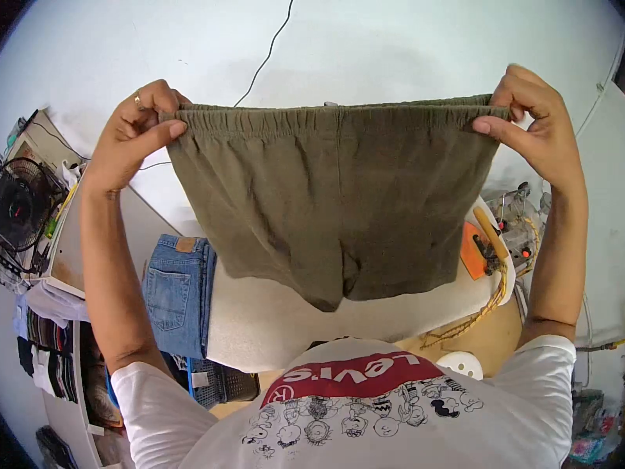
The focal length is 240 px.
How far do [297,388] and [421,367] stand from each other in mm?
141

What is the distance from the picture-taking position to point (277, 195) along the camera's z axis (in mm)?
249

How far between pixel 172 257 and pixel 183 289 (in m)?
0.108

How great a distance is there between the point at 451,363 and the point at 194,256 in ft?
3.512

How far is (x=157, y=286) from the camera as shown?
1.996ft

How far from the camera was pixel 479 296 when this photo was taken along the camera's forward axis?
0.555 meters

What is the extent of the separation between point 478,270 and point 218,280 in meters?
0.737

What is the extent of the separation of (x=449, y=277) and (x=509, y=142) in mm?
296

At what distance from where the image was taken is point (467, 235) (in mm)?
607

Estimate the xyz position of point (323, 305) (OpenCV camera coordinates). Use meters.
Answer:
(0.019, 0.126, 0.416)

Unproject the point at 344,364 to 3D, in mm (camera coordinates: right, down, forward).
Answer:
(40, 167, 274)

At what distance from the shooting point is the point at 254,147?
19.5 centimetres

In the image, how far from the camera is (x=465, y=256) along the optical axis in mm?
582

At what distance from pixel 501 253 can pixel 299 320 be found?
57.6 cm

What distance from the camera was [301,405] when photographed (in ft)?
0.643

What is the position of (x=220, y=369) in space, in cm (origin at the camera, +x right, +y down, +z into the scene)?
(-42.7, 61.4, 91.1)

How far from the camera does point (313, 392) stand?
0.698ft

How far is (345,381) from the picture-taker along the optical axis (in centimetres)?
23.6
